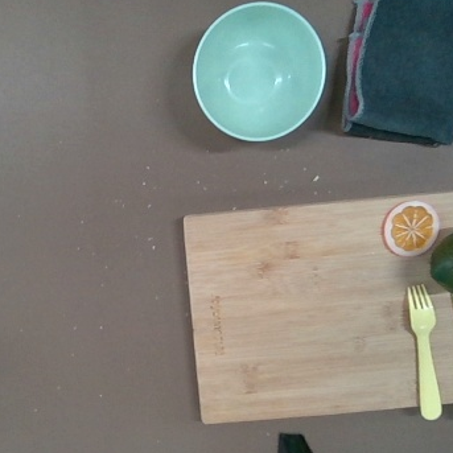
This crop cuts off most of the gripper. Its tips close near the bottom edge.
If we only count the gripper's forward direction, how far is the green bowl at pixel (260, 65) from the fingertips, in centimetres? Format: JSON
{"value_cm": 35.4}
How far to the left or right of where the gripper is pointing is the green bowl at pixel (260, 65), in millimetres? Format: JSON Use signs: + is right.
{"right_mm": 106}
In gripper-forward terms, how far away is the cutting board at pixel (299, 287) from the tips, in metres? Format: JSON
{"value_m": 0.376}
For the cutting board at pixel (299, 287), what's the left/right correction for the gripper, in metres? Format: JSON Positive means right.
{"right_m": 0.155}
